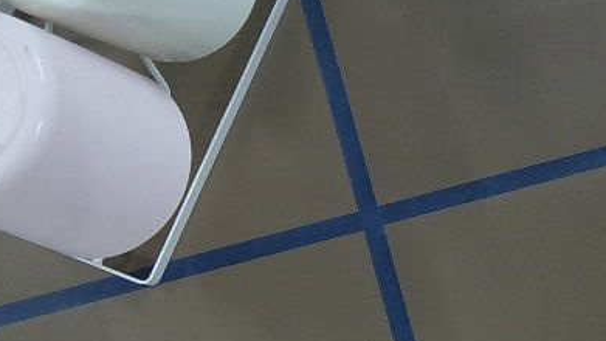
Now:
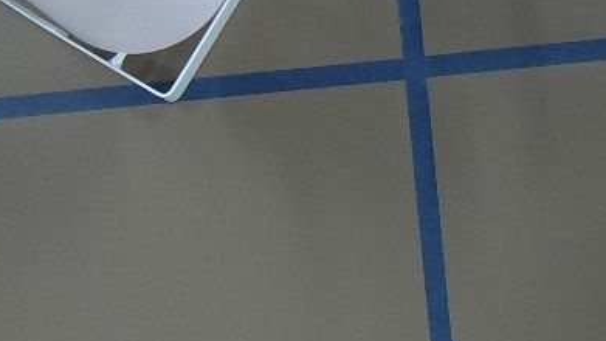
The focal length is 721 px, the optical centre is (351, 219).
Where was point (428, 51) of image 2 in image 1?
[380, 202]
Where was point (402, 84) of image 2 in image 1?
[361, 234]
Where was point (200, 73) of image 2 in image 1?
[175, 256]
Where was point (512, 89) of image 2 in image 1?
[462, 223]
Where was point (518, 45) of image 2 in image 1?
[460, 183]
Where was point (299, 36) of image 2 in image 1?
[262, 207]
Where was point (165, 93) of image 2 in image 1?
[145, 280]
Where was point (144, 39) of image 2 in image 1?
[115, 246]
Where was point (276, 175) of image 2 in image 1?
[258, 338]
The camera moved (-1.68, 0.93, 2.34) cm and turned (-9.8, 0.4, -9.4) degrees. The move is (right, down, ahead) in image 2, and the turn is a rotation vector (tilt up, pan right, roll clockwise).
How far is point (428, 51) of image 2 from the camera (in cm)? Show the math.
Same point in image 1: (380, 202)
Lens distortion: small
With the camera's turn undone = (380, 202) rotated by (9.8, -0.4, 9.4) degrees = (388, 82)
Disparity in x = 388 - 428 = -40 px
Pixels from centre = 388 - 351 = 37 px
Depth = (focal length · move right - pixels from centre · move ahead) / disparity = (721 · (-1.68) - 37 · 2.34) / (-40) = (-1211.28 - 86.58) / (-40) = -1297.86 / (-40) = 32.4 cm
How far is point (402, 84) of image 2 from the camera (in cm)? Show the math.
Same point in image 1: (361, 234)
Lens distortion: small
With the camera's turn undone = (361, 234) rotated by (9.8, -0.4, 9.4) degrees = (364, 111)
Disparity in x = 364 - 402 = -38 px
Pixels from centre = 364 - 351 = 13 px
Depth = (focal length · move right - pixels from centre · move ahead) / disparity = (721 · (-1.68) - 13 · 2.34) / (-38) = (-1211.28 - 30.42) / (-38) = -1241.7 / (-38) = 32.7 cm
